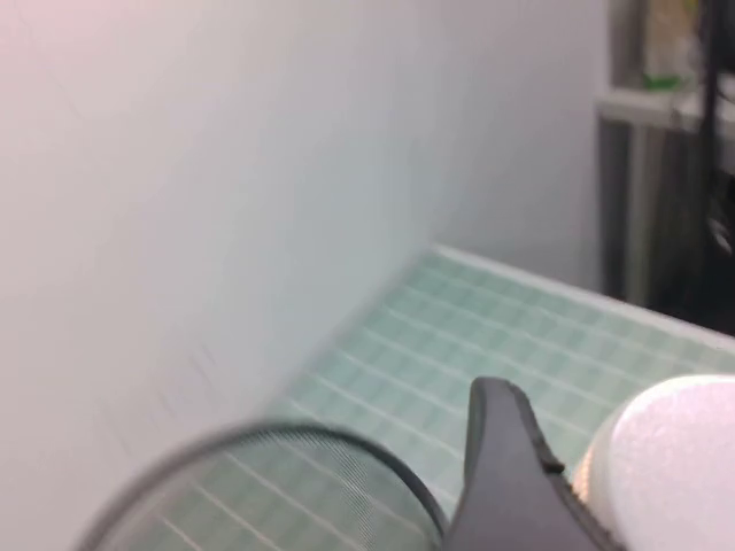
Judge whether pixel <308, 186> lies more than 0.45 m away from the camera.
Answer:
Yes
What's the z-distance of pixel <414, 18> from the camera (meters)? Reply in plain English.
Answer:
Maybe 0.803 m.
Does pixel <302, 403> lie farther from the camera than pixel <538, 23>?
Answer:
No
which is deeper pixel <554, 222> or pixel <462, 271>
Reply in plain English.
Answer:
Pixel <554, 222> is the farther one.
What's the distance to pixel <389, 92> from the camera position (meters)? Reply in plain English.
Answer:
Roughly 0.814 m from the viewpoint.
Give me the direct distance from pixel <414, 18> to pixel <308, 186>. Give it in meters. Reply in plain English.
Answer:
I get 0.235 m.
